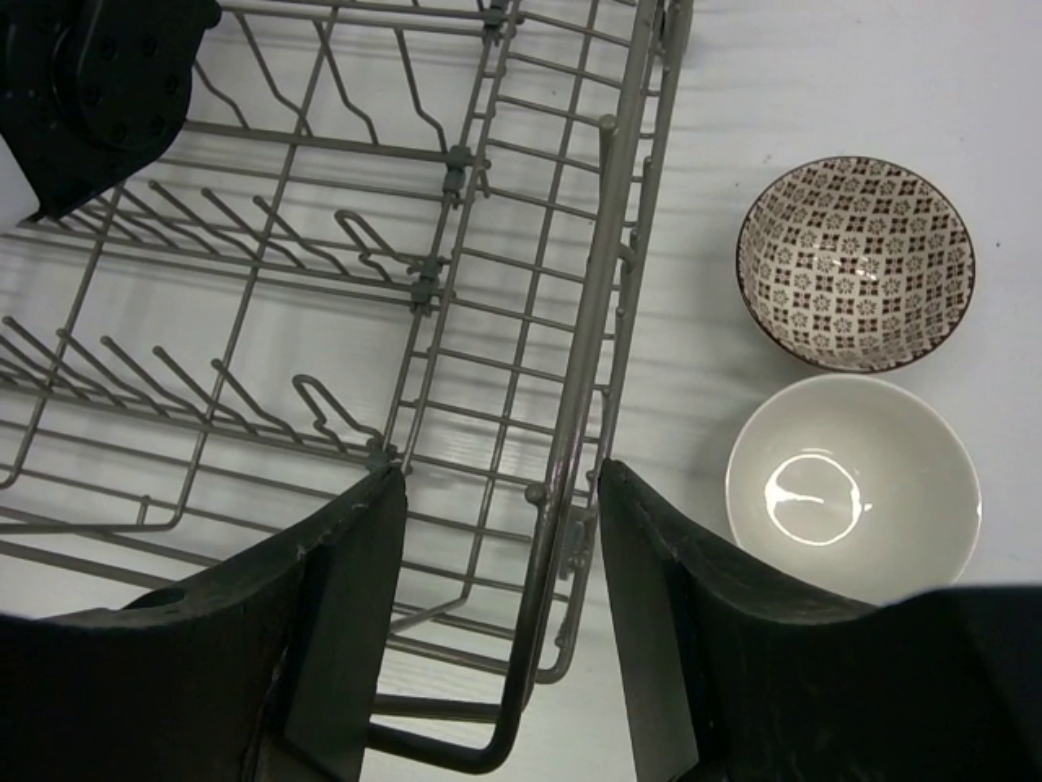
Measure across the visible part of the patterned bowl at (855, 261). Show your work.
True size ≈ 11.5 cm
Edges: (736, 264), (974, 264)
Size in the image = 974 - 736 = 238 px
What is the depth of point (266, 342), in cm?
39.2
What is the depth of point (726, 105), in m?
0.409
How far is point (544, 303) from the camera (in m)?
0.373
